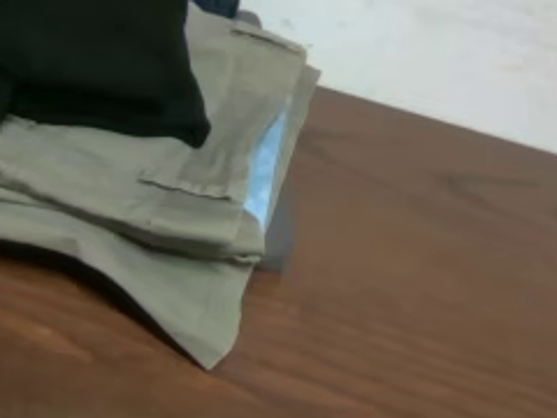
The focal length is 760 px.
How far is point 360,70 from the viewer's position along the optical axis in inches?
23.75

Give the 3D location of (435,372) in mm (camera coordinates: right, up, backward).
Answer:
(75, -79, -375)

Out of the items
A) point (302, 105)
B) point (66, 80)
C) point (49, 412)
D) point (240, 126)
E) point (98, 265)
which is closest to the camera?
point (49, 412)

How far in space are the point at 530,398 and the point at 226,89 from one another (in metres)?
0.23

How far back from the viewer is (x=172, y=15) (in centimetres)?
39.7

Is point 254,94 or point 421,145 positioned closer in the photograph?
point 254,94

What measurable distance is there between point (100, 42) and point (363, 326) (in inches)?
7.50

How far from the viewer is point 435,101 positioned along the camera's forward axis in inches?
24.33

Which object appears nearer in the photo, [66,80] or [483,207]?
[66,80]

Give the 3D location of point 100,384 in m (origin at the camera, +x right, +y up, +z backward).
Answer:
(-0.072, -0.071, -0.305)

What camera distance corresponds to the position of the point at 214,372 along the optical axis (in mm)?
329

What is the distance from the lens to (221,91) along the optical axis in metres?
0.43

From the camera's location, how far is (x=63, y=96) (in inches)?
13.45

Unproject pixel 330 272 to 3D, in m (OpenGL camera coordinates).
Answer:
(0.027, -0.034, -0.414)

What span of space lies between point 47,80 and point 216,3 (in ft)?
0.74

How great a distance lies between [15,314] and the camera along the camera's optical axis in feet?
1.05

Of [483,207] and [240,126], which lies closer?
[240,126]

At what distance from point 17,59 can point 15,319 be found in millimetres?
113

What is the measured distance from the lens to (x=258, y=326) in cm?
36.3

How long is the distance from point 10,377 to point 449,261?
27.0 centimetres

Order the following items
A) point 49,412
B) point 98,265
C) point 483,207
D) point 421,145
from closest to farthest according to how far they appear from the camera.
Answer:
point 49,412
point 98,265
point 483,207
point 421,145

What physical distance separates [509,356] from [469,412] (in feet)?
0.19

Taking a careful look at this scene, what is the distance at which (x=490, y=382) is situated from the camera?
384 mm
